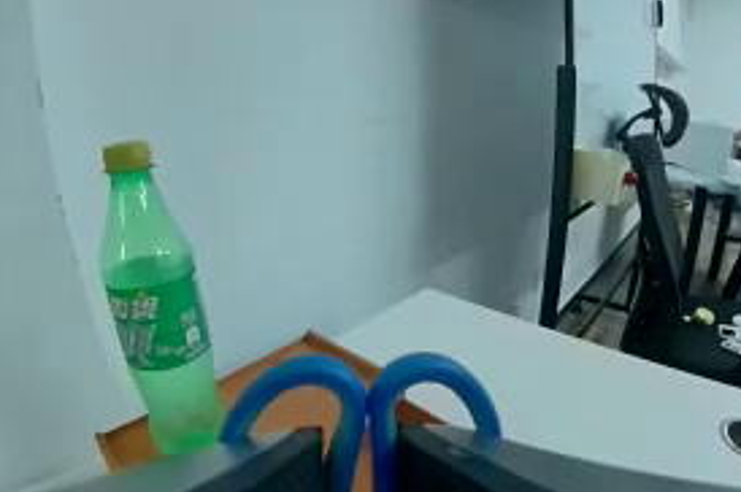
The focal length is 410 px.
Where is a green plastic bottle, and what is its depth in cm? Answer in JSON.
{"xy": [160, 325], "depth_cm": 24.0}
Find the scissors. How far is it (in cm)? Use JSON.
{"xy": [363, 409], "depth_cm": 10.0}
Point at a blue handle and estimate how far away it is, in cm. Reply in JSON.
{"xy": [412, 369], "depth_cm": 10.0}
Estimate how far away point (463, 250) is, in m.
1.129
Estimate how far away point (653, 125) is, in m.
1.226
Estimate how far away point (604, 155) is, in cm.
73.8
